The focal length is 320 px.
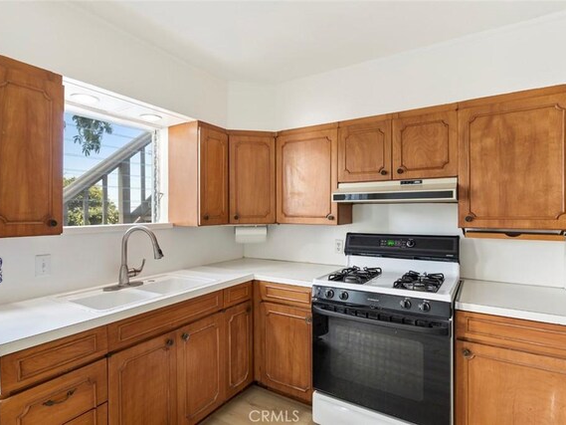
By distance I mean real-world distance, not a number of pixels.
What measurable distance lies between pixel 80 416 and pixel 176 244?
136 cm

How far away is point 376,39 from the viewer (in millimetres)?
2192

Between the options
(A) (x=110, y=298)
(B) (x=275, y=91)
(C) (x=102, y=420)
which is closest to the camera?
(C) (x=102, y=420)

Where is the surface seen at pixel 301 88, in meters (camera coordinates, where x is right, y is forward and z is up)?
(0.16, 2.80, 1.08)

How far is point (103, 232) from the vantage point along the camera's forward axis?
80.1 inches

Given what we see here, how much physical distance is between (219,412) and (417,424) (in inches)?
49.5

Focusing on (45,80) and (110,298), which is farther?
(110,298)

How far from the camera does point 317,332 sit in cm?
210

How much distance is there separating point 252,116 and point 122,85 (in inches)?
45.0

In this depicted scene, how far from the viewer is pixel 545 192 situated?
1.84 metres

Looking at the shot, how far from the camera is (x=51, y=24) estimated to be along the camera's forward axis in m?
1.67

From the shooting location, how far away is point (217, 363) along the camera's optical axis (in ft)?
6.98

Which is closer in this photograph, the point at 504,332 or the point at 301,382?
the point at 504,332

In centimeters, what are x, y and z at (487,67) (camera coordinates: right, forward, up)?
(131, 211, 93)

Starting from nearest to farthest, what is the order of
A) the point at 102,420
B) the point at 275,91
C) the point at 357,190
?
the point at 102,420 → the point at 357,190 → the point at 275,91

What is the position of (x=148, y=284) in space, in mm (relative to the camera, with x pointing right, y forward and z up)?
(-916, 2161, -487)

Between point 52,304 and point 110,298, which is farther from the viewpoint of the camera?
point 110,298

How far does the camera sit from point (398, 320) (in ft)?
6.06

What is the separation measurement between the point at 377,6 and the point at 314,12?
0.35 meters

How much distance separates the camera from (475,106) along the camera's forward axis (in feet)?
6.63

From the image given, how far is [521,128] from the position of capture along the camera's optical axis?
1895mm

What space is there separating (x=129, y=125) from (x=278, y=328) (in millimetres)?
1878

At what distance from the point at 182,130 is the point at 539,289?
2648 millimetres
